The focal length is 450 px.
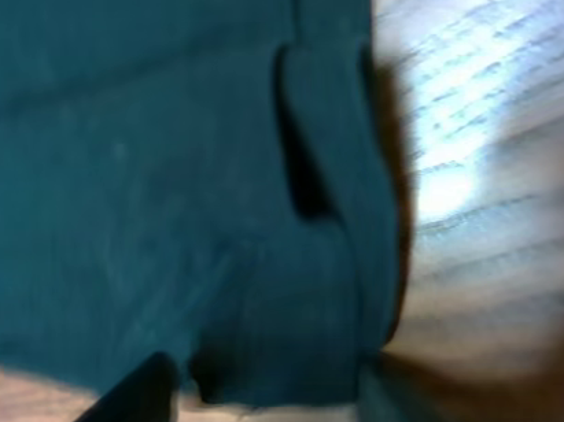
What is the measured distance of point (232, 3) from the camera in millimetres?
101

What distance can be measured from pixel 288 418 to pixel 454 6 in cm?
10.0

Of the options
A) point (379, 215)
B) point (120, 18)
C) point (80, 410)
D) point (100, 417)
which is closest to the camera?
point (100, 417)

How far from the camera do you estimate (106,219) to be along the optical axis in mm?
129

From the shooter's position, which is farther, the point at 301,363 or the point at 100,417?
the point at 301,363

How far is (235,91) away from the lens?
104 mm

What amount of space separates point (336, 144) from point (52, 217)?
0.324 ft

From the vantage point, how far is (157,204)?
11.9 centimetres

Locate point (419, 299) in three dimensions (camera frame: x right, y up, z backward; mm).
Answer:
(28, -18, -93)

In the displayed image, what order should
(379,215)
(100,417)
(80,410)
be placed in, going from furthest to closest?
(80,410), (379,215), (100,417)

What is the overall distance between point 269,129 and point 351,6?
3.1 cm

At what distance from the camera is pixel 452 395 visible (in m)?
0.092

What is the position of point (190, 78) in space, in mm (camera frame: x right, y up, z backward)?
(-23, 33, -109)

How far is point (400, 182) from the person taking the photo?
0.301 feet

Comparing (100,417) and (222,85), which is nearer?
(100,417)

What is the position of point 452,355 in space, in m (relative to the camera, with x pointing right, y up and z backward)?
(0.034, -0.029, -0.091)

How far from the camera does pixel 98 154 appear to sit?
12.7cm

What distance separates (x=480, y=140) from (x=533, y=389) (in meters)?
0.048

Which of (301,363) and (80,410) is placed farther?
(80,410)

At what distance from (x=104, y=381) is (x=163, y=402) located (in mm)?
68

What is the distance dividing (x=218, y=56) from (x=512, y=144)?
0.217 feet

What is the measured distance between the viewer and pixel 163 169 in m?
0.116

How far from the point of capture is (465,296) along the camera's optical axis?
8.8 centimetres
